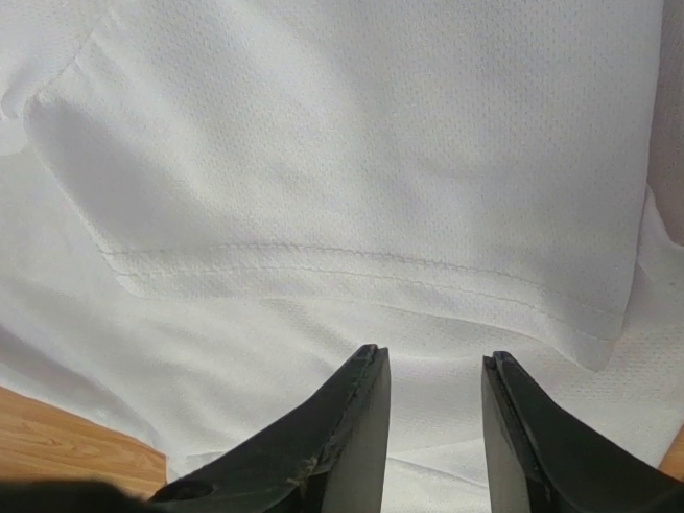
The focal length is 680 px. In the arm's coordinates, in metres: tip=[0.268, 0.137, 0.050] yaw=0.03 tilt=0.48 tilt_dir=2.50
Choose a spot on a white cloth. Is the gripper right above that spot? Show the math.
White cloth: at (198, 145)
Spot straight below the gripper: (485, 274)
Gap right in the image ≈ -0.086 m
Gap up in the image ≈ 0.025 m
Image right, in the arm's axes = (cos(yaw), sin(yaw)) = (cos(0.03), sin(0.03)) = (1.000, 0.030)
Image up, in the arm's axes = (-sin(yaw), cos(yaw)) = (-0.030, 1.000)
Move = gap right · image right + gap up · image up = -0.086 · (1.000, 0.030) + 0.025 · (-0.030, 1.000) = (-0.087, 0.022) m
Goal = tip + move = (0.268, 0.137) + (-0.087, 0.022) = (0.181, 0.159) m
Distance to move = √((-0.087)² + 0.022²) = 0.090 m
Lined up (within 0.02 m)? 0.090 ≥ 0.02, so no
